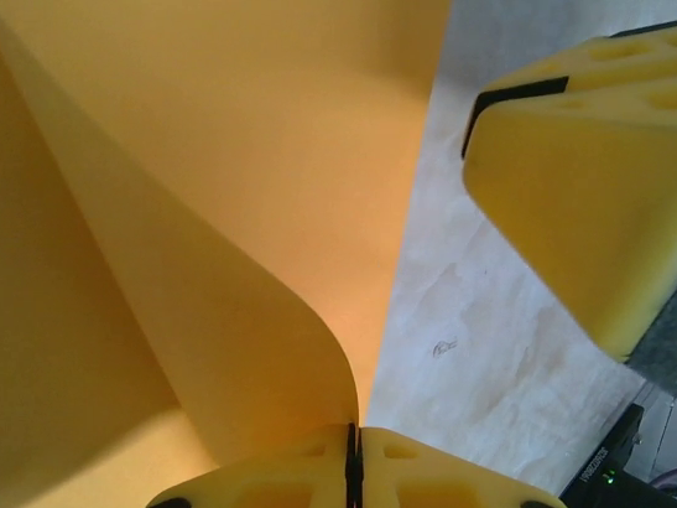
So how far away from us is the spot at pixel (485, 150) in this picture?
8 centimetres
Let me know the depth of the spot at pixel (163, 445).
9 centimetres
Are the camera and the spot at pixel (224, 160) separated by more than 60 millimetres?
yep
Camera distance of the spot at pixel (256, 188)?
9 centimetres
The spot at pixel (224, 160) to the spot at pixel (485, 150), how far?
4 centimetres
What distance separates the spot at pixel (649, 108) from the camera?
7 centimetres
